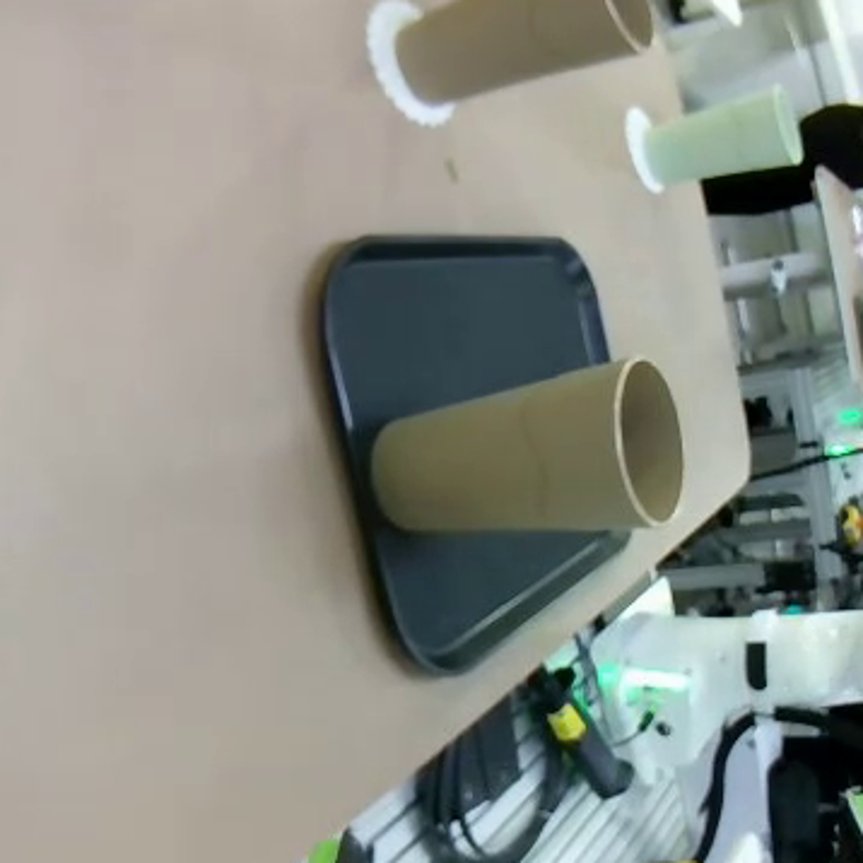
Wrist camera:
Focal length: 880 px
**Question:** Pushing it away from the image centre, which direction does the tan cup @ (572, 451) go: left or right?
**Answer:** right

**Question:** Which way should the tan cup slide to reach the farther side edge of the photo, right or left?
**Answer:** left

